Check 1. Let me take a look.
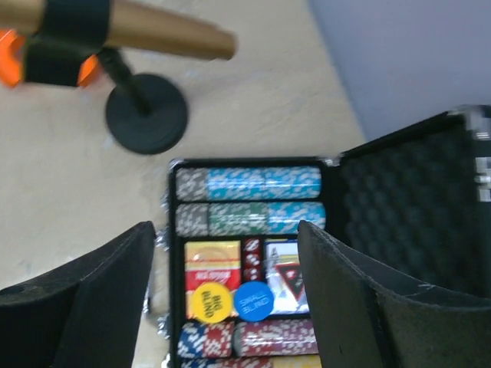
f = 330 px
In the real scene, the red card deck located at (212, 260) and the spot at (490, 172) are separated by 289 millimeters, point to point.
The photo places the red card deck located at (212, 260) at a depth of 403 millimeters.
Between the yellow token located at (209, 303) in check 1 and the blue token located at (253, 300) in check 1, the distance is 53 millimeters.
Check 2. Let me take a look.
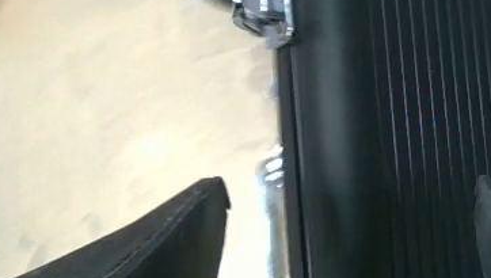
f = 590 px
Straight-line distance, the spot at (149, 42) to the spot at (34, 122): 127 millimeters.
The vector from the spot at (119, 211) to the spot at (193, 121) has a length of 92 millimeters.
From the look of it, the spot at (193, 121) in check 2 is 436 millimeters from the camera.
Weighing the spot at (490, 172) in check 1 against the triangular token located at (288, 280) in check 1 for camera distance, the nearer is the spot at (490, 172) in check 1.
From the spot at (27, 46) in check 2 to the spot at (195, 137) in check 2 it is 181 millimeters.
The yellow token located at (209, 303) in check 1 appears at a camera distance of 392 millimeters.
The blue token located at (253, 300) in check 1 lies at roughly 398 millimeters from the camera.
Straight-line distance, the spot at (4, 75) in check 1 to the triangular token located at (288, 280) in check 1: 432 millimeters.
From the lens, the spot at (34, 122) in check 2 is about 513 millimeters away.
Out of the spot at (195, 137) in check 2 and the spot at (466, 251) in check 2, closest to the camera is the spot at (466, 251) in check 2.
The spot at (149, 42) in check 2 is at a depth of 457 millimeters.
